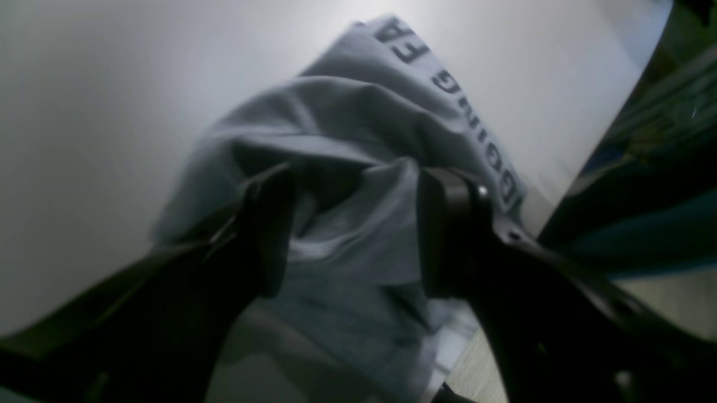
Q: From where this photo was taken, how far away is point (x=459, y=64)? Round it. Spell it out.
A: Thirty centimetres
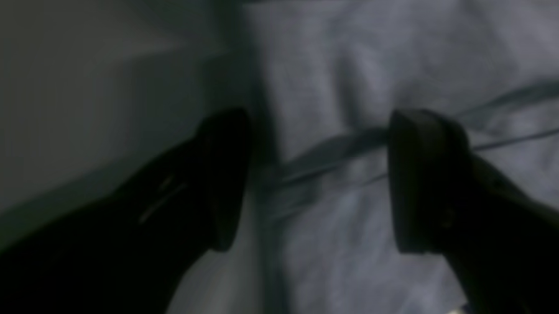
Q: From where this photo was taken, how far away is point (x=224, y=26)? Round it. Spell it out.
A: Twelve centimetres
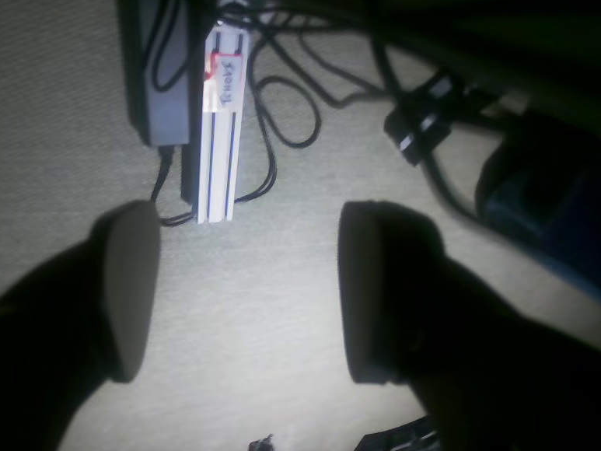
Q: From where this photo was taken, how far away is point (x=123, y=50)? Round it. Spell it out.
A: Fifty-two centimetres
